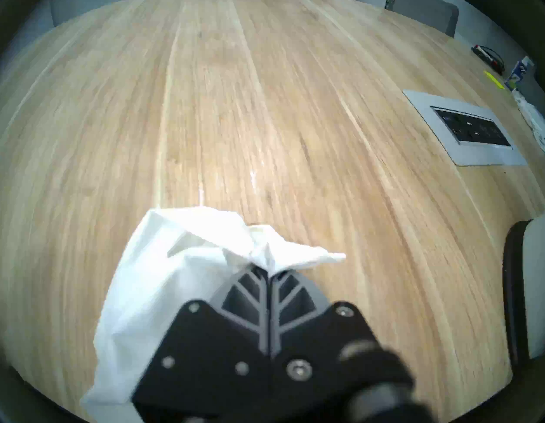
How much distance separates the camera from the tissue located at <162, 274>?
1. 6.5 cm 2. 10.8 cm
2. 10.8 cm
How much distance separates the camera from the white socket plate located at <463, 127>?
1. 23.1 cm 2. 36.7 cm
1. 23.1 cm
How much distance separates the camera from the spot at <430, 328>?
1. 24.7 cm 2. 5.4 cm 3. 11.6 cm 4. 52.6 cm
3. 11.6 cm
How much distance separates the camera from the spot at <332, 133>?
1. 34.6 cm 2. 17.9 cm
2. 17.9 cm
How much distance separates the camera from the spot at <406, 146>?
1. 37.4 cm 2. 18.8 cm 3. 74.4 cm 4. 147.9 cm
2. 18.8 cm
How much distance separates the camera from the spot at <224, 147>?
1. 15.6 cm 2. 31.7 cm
1. 15.6 cm
